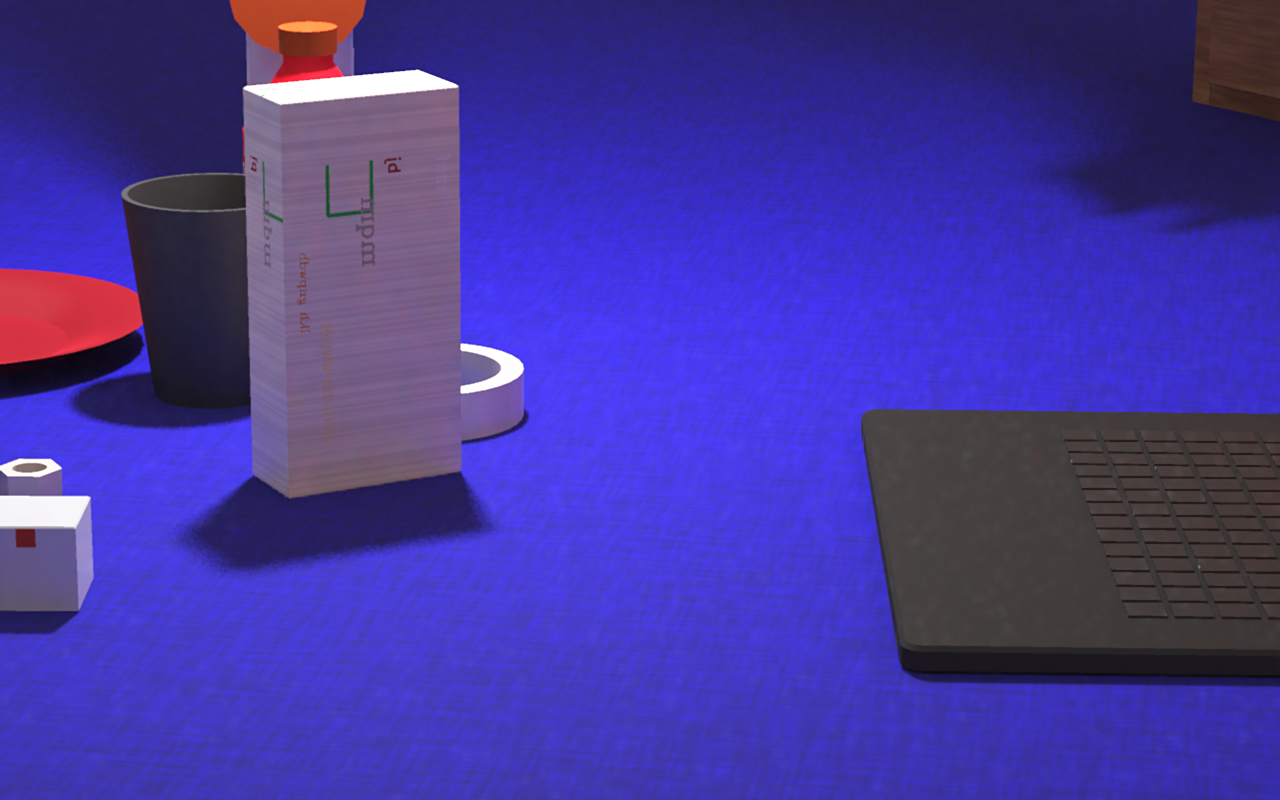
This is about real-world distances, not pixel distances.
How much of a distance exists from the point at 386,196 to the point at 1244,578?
16.66 inches

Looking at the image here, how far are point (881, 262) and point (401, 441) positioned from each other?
19.86 inches

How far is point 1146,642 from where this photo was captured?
136.2cm

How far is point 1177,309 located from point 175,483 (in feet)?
2.02

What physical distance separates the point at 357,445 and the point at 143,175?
2.280ft

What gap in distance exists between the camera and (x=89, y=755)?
1.27m

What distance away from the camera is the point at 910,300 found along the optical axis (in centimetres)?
192.9

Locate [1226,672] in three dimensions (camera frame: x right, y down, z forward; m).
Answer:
(0.233, 0.108, 1.356)

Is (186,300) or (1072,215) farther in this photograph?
(1072,215)

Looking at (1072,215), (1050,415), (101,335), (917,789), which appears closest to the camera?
(917,789)

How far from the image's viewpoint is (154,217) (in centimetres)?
167.7

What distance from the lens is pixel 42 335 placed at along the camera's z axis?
182.7cm

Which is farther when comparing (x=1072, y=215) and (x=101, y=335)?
(x=1072, y=215)

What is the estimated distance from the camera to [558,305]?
191.2cm

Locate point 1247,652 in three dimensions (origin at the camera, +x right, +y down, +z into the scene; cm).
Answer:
(24.1, 10.0, 135.4)

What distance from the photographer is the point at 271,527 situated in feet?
5.02

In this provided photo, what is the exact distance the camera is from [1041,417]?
5.462 feet
